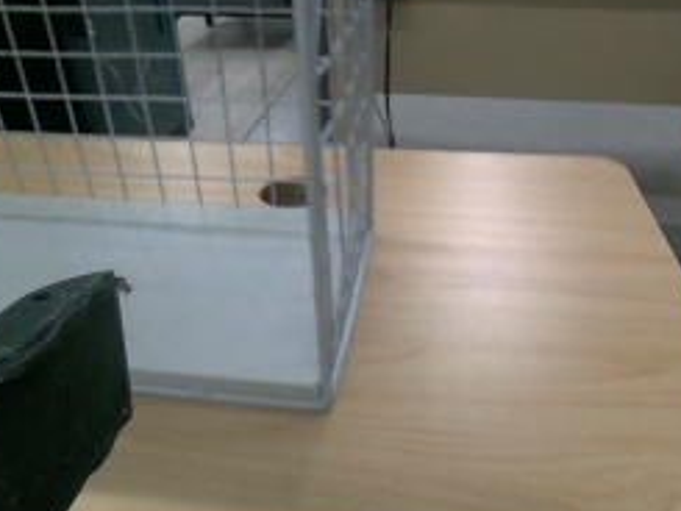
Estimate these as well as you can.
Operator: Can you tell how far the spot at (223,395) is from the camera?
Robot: approx. 272 millimeters
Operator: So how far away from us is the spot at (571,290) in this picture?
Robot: approx. 331 millimeters
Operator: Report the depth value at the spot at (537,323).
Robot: approx. 310 millimeters
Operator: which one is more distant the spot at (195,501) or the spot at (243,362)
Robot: the spot at (243,362)
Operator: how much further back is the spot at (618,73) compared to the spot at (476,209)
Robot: approx. 1105 millimeters
